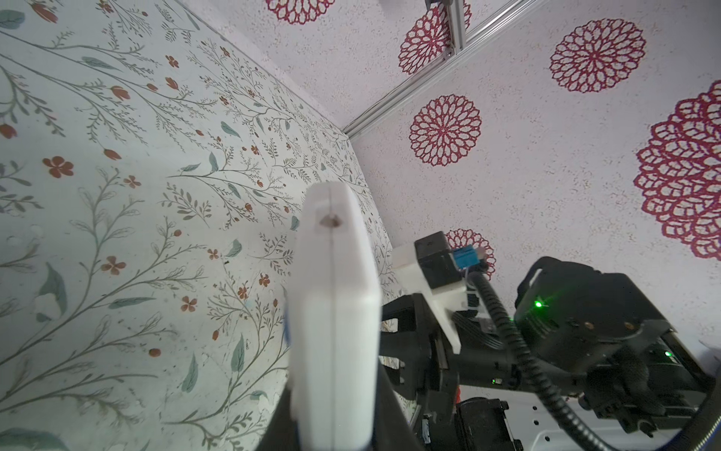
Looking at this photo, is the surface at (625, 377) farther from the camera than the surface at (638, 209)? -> nope
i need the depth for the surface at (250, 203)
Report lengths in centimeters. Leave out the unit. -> 34.4
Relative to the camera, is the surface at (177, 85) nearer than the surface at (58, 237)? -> nope
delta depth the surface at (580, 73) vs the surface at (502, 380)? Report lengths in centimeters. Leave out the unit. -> 39.9
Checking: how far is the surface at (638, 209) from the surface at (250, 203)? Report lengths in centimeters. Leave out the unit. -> 80.5
